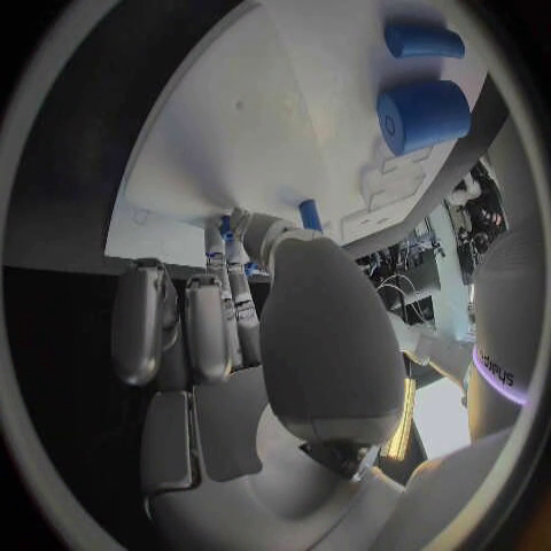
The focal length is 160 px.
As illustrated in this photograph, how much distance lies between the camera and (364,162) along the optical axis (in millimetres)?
111

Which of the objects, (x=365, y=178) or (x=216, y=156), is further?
(x=365, y=178)

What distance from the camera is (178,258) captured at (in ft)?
0.656

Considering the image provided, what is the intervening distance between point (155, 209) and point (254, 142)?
3.14 inches

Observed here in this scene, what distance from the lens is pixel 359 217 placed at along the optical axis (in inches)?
8.00

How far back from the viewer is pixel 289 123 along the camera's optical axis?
7.1cm

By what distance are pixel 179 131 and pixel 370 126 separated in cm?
11.8

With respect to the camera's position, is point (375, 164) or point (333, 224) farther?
point (333, 224)

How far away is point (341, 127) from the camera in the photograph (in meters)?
0.079

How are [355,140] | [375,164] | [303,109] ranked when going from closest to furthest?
[303,109]
[355,140]
[375,164]

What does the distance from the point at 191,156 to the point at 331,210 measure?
0.535 ft

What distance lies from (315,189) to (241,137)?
0.273 ft

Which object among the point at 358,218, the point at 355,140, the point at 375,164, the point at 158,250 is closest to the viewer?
the point at 355,140

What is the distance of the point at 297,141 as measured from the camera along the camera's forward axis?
8.2 cm

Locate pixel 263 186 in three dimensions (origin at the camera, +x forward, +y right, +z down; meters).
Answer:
(0.110, -0.006, -0.053)

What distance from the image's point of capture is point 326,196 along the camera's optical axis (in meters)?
0.150

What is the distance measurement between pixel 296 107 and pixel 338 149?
1.94 inches

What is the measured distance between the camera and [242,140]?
0.237ft

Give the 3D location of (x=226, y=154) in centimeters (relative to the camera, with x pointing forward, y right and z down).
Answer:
(7.6, -2.6, -5.5)

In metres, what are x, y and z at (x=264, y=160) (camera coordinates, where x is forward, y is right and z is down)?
(0.089, -0.005, -0.058)

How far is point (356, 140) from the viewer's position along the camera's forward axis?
89mm

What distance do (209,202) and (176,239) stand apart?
0.258 ft

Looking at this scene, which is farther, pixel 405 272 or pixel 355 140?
pixel 405 272
